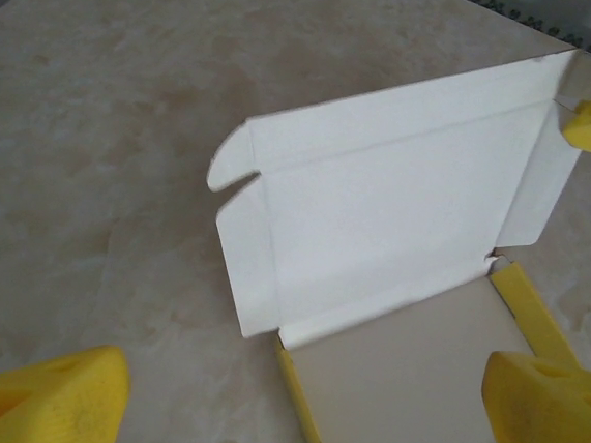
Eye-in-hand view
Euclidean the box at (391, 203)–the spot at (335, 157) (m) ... 0.058
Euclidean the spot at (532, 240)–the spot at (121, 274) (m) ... 0.326
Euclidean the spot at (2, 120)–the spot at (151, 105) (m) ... 0.128
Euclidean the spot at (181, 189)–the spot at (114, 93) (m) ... 0.127
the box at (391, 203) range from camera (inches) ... 9.7
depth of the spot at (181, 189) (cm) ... 35.3
